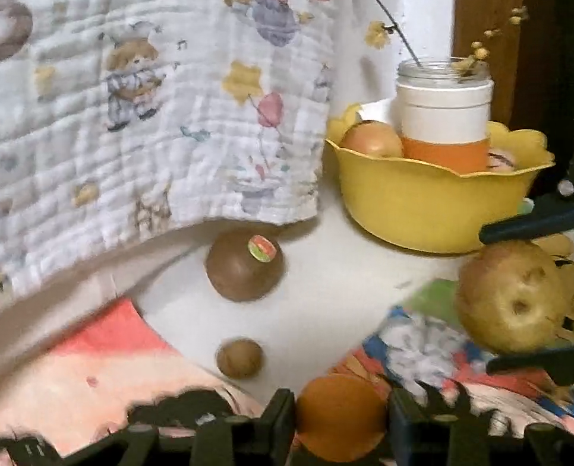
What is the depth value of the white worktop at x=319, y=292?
347 millimeters
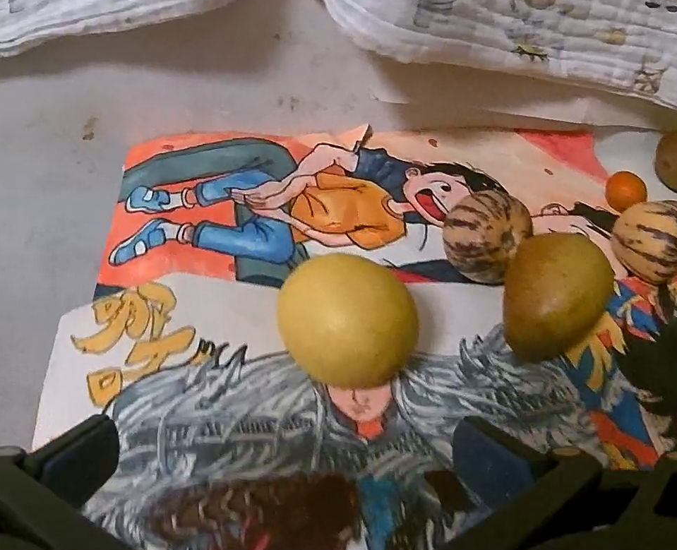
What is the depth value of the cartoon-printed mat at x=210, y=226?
298 millimeters
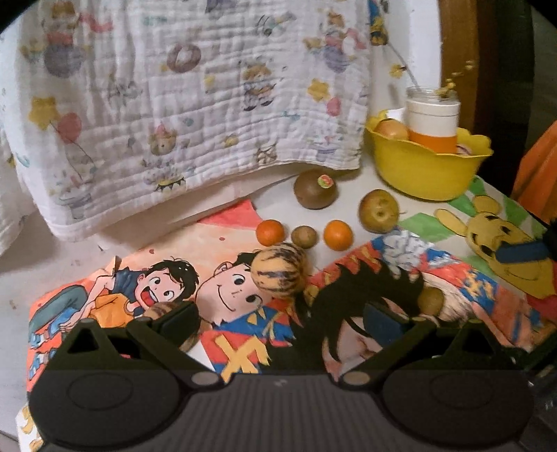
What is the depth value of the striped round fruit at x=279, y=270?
220 millimeters
